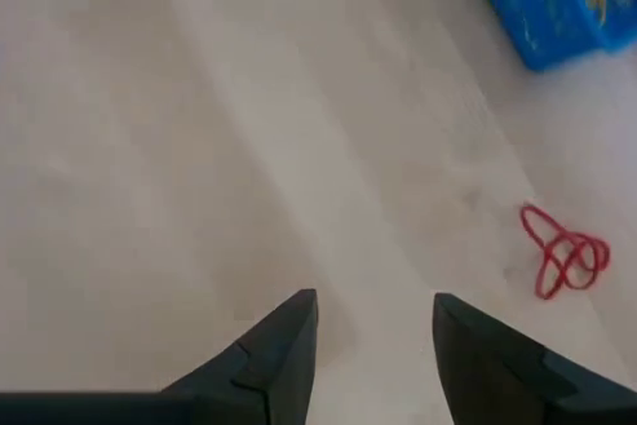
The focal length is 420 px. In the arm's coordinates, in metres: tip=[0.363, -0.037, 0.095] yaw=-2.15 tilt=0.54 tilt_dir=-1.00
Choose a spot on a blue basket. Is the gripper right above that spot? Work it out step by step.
Blue basket: at (557, 30)
Where the gripper would land: (310, 298)
Offset right in the picture ≈ 0.127 m
Offset up in the picture ≈ 0.144 m
Picture right, in the arm's axes = (cos(yaw), sin(yaw)) = (cos(-2.15), sin(-2.15)) = (-0.547, -0.837)
Picture up, in the arm's axes = (-sin(yaw), cos(yaw)) = (0.837, -0.547)
Move = offset right × picture right + offset up × picture up = 0.127 × (-0.547, -0.837) + 0.144 × (0.837, -0.547) = (0.051, -0.185) m
Goal = tip + move = (0.363, -0.037) + (0.051, -0.185) = (0.414, -0.222) m
Distance to move = √(0.051² + (-0.185)²) = 0.192 m
Lined up (within 0.02 m)? 0.192 ≥ 0.02, so no
